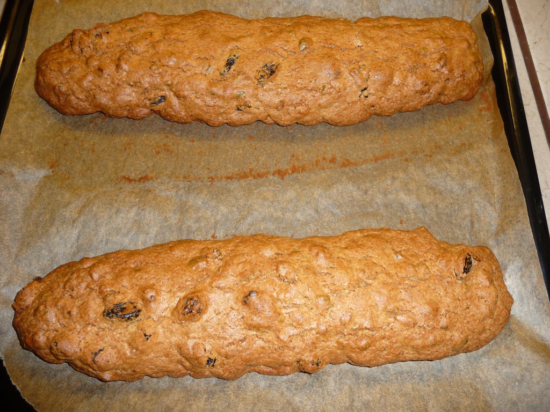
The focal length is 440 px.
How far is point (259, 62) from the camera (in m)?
0.307
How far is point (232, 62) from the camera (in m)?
0.307
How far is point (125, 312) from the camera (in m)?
0.242
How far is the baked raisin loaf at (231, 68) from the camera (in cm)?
32.4
